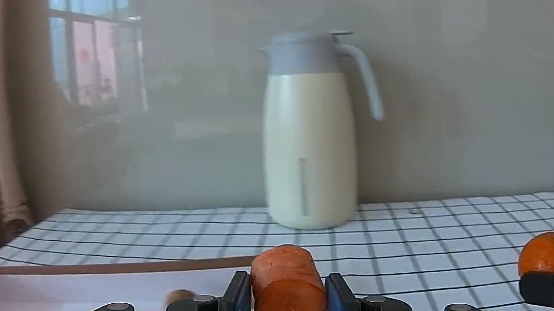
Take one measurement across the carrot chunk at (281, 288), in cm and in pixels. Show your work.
Actual span: about 2.4 cm
Edges: (252, 292), (322, 283)
Span in the image = sqrt((322 - 252)^2 + (292 - 283)^2) = 71 px
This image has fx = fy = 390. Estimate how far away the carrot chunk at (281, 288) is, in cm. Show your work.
Depth = focal length * actual span / span in the image = 390 * 2.4 / 71 = 13.2 cm
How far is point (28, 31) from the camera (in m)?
0.62
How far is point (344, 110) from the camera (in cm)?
53.6
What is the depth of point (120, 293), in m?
0.37
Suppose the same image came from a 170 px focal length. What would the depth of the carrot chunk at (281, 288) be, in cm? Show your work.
Depth = focal length * actual span / span in the image = 170 * 2.4 / 71 = 5.7 cm
